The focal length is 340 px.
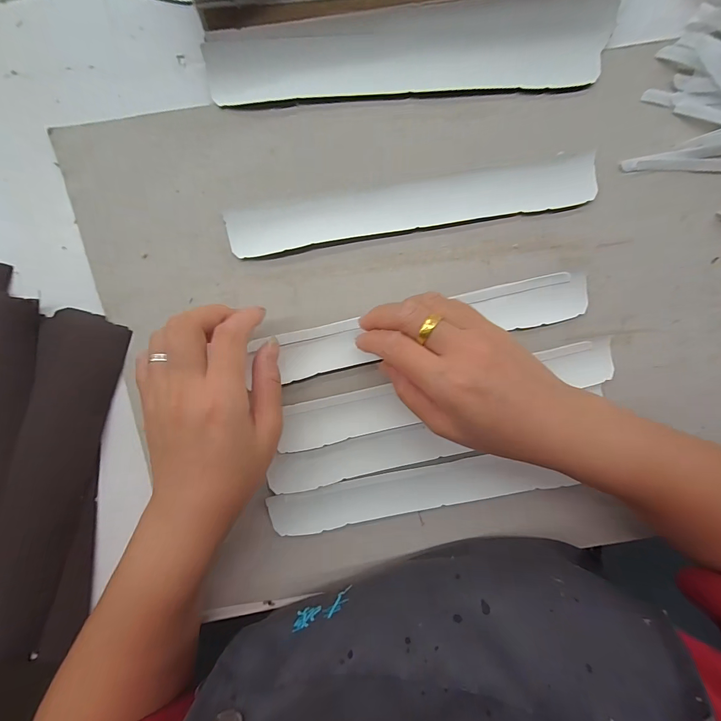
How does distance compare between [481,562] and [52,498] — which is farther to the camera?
[52,498]

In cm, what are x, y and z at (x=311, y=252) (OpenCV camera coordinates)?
(-3.5, -7.7, 24.6)

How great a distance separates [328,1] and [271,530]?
1.187 ft

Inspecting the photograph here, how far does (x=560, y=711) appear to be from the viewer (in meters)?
0.142

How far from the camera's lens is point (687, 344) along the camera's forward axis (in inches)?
10.41

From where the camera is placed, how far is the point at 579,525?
0.270 meters

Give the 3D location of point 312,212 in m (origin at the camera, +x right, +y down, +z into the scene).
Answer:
(-0.033, -0.103, 0.240)

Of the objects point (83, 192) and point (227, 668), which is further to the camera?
point (83, 192)

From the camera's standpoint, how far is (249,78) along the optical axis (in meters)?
0.227

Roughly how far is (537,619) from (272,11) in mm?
376

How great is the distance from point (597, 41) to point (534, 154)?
3.05 inches

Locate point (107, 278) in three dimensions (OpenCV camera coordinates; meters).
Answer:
(-0.179, -0.058, 0.242)

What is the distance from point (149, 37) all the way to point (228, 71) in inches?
2.19

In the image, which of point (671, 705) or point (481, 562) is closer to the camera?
point (671, 705)

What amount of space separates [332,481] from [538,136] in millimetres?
287

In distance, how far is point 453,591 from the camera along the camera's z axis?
0.193m

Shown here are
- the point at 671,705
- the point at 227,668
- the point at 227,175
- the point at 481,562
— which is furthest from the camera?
the point at 227,175

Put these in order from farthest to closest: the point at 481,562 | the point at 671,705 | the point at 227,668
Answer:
the point at 481,562 → the point at 227,668 → the point at 671,705

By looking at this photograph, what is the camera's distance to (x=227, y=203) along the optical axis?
0.238m

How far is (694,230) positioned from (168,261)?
1.250ft

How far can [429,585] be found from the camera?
0.200m

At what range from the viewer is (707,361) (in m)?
0.266

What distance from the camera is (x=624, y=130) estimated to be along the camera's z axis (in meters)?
0.240
